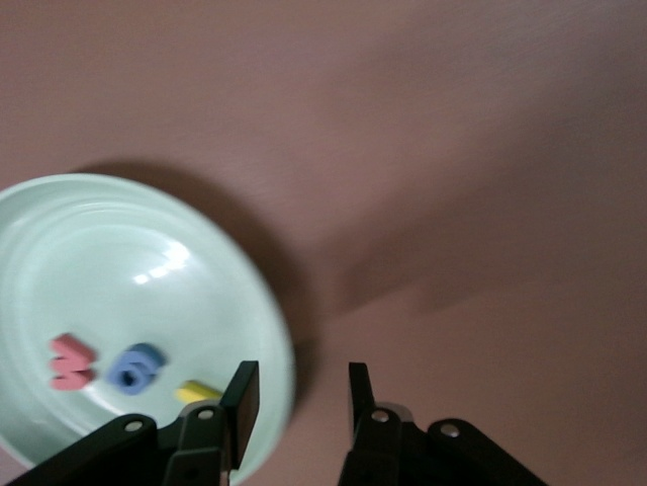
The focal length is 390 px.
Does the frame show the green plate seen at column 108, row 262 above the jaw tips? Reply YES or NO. YES.
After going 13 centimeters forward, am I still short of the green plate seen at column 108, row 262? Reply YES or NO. NO.
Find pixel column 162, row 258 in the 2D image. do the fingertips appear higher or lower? Lower.
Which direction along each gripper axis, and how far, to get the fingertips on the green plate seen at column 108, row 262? Left by 11.2 centimeters, up by 4.9 centimeters, forward by 5.8 centimeters.
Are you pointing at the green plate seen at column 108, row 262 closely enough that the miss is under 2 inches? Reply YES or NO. NO.
